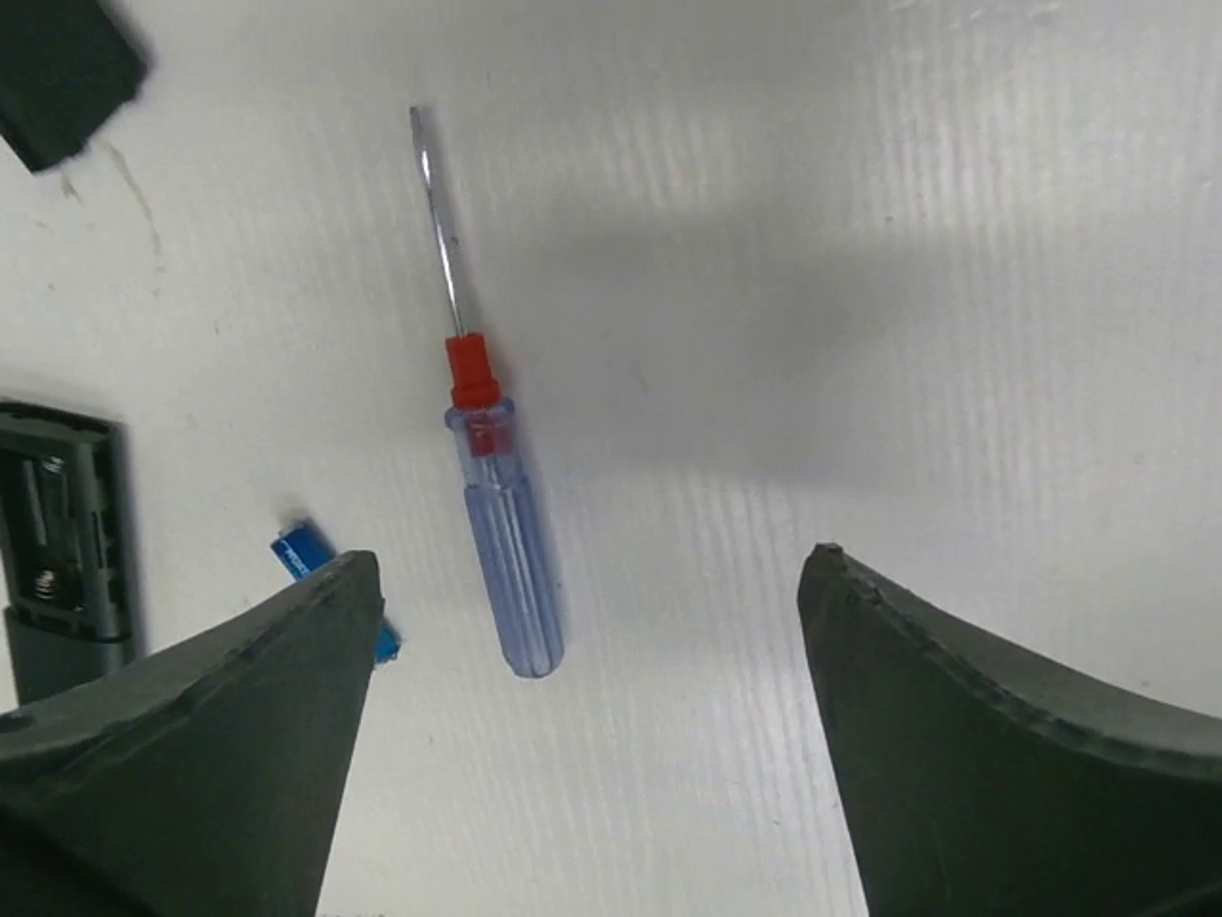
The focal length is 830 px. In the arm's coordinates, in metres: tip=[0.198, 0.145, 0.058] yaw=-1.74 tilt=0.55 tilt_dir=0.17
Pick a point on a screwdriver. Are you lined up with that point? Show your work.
Screwdriver: pixel (503, 511)
Where the gripper would land: (630, 475)
Offset right in the image ≈ -0.030 m
Offset up in the image ≈ -0.010 m
Image right, in the arm's axes = (cos(yaw), sin(yaw)) = (cos(-1.74), sin(-1.74)) = (-0.168, -0.986)
Image up, in the arm's axes = (-sin(yaw), cos(yaw)) = (0.986, -0.168)
Move = offset right · image right + offset up · image up = -0.030 · (-0.168, -0.986) + (-0.010) · (0.986, -0.168) = (-0.005, 0.031) m
Goal = tip + move = (0.198, 0.145) + (-0.005, 0.031) = (0.193, 0.176) m
Distance to move = √((-0.005)² + 0.031²) = 0.031 m
Lined up (within 0.02 m)? 0.031 ≥ 0.02, so no
